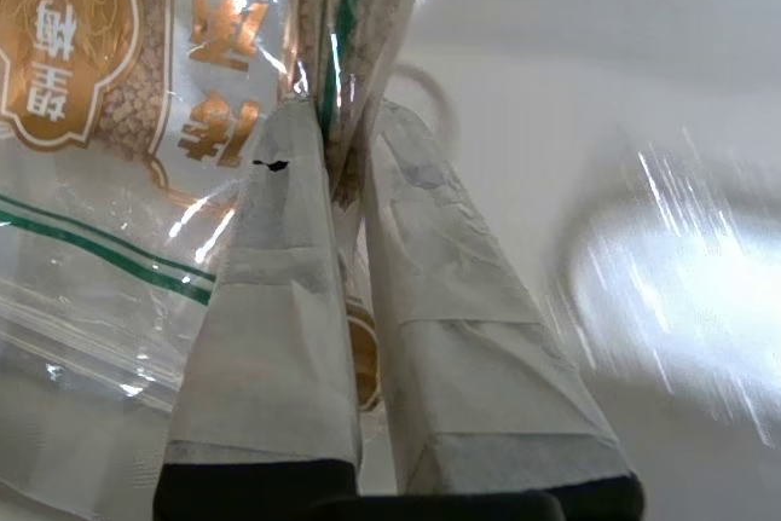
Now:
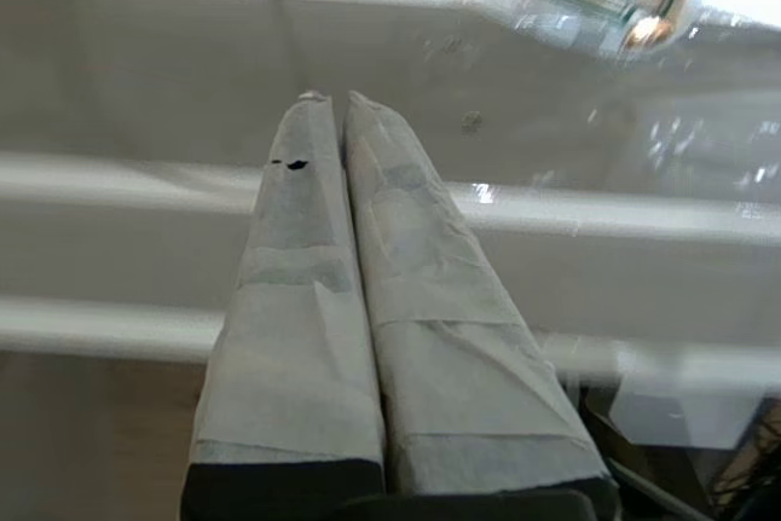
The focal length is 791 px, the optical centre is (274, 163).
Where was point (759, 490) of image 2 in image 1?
out of view
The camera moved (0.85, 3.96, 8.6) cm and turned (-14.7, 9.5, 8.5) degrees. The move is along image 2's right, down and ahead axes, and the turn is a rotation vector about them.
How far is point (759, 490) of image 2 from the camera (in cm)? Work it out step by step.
In image 1: out of view, so can't triangulate
Depth by eye ≈ 127.2 cm
